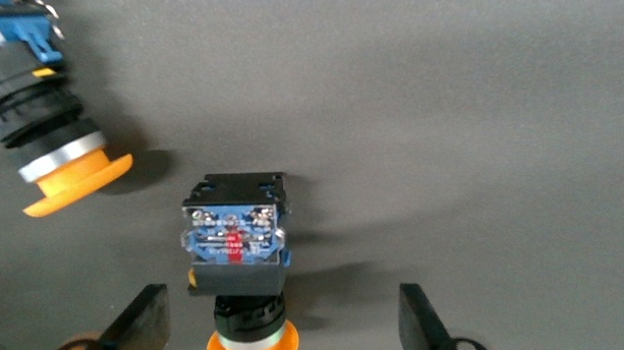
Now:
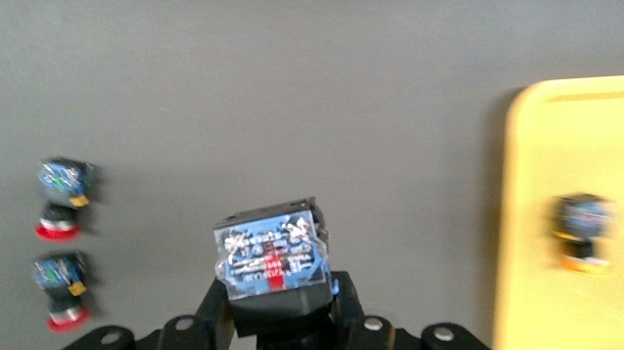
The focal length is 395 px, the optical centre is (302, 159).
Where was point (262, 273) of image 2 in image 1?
moved
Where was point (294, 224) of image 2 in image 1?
moved
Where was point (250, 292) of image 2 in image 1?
moved
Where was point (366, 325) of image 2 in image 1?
on the gripper
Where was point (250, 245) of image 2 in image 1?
moved
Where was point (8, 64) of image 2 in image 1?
out of view
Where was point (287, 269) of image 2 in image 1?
moved
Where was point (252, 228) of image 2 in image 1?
moved
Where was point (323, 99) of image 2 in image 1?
out of view
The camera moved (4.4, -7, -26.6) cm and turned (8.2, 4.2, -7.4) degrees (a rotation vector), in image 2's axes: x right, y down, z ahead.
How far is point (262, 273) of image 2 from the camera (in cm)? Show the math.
Match in image 1: it moved, so can't triangulate
Depth: about 12.8 cm
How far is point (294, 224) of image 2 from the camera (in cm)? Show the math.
Match in image 1: it moved, so can't triangulate
Depth: about 13.0 cm
